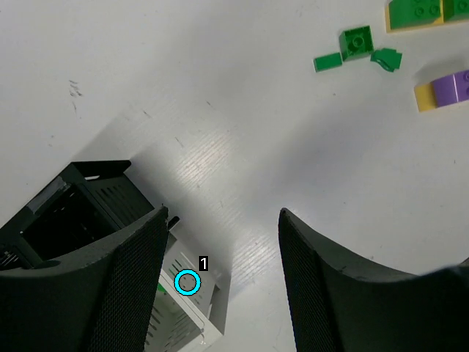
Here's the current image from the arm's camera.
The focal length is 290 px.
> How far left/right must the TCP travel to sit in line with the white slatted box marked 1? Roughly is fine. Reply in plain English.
It's 44 millimeters left.
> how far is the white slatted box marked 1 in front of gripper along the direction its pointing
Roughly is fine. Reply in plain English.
26 millimeters in the pointing direction.
